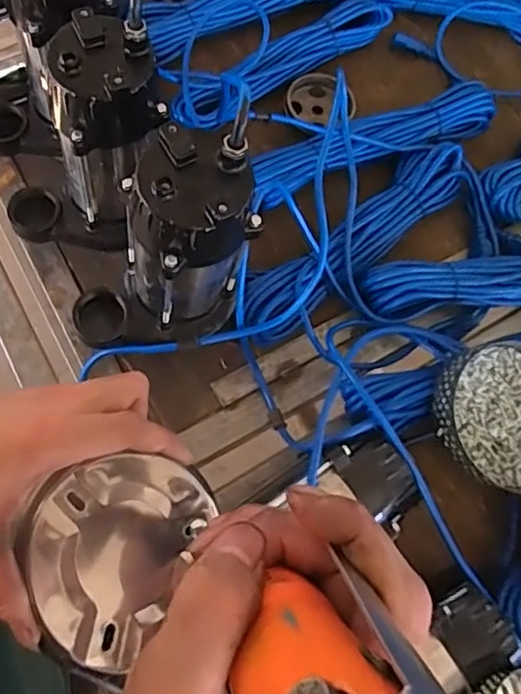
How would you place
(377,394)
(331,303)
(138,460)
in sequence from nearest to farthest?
(138,460) → (377,394) → (331,303)

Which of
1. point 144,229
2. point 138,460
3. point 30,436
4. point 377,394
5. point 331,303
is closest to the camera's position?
point 30,436

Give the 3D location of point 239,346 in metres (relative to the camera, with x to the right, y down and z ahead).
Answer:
(-0.026, -0.004, 0.646)

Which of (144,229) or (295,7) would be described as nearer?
(144,229)

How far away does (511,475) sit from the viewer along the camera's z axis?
0.61 metres

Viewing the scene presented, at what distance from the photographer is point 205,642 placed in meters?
0.18

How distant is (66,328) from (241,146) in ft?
1.08

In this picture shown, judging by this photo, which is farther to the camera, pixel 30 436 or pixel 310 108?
pixel 310 108

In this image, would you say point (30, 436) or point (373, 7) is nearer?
point (30, 436)

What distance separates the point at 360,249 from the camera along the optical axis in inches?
26.33

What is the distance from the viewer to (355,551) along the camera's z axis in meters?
0.19

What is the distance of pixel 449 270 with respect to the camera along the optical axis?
0.65 m

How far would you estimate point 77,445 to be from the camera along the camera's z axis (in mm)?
305

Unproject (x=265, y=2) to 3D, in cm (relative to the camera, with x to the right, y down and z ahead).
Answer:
(0.8, -48.2, 75.2)

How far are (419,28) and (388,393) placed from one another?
1.903 feet

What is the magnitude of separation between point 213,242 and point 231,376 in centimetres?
22.8

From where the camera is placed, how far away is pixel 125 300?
570 millimetres

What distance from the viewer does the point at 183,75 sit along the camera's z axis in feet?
2.19

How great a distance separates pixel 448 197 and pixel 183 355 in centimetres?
37.5

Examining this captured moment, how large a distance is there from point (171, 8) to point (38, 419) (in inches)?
25.13

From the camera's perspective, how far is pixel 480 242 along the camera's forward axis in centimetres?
72.5

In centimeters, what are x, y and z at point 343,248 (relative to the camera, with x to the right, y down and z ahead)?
(9.0, -11.3, 65.6)

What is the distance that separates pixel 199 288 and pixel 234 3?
1.454ft
